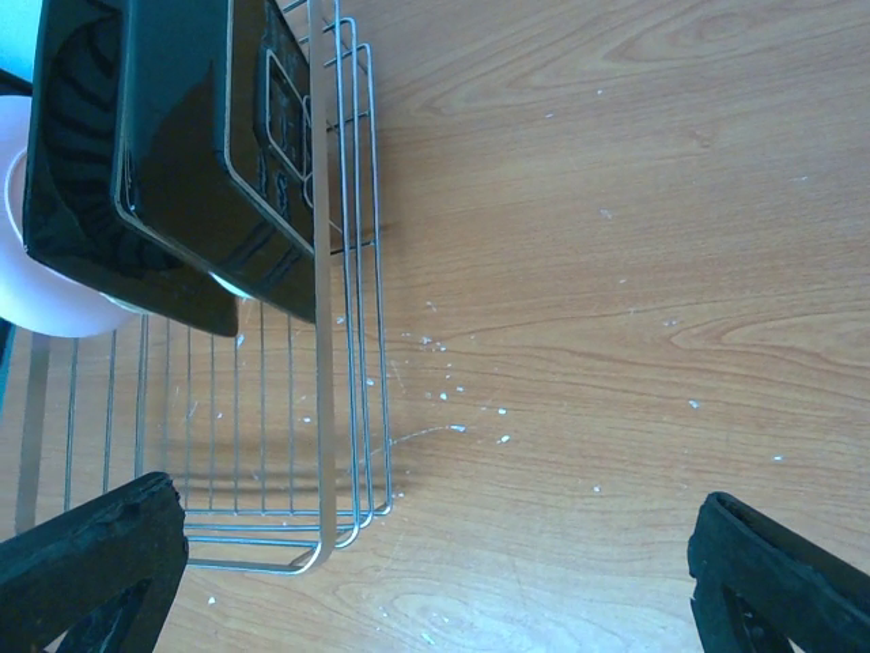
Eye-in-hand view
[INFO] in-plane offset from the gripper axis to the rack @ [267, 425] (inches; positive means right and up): -6, -8
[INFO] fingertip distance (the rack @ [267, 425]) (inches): 15
